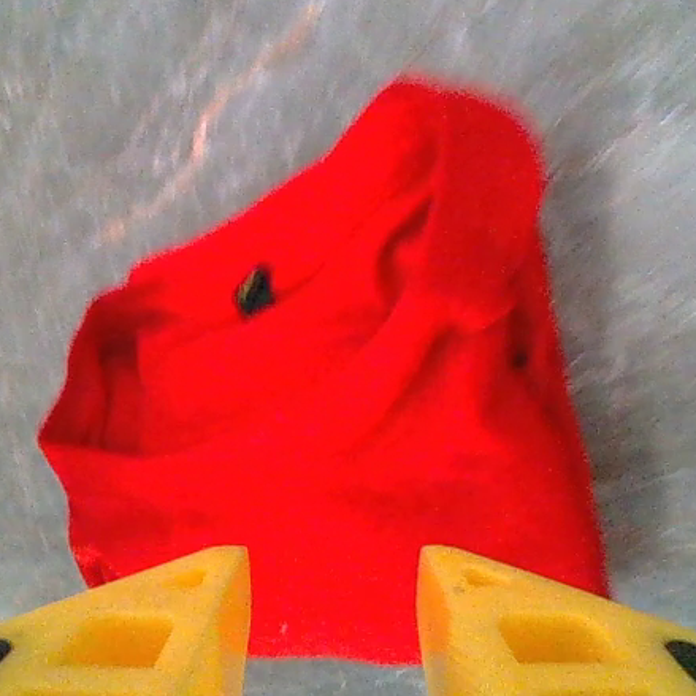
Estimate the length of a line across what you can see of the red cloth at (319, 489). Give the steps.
Actual size ≈ 14.8 cm
Endpoints: (273, 193), (346, 656)
Size in pixels = √((346 - 273)² + (656 - 193)²) = 469 px
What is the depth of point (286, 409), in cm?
18.5
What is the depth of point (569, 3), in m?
0.179
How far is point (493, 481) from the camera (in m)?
0.151
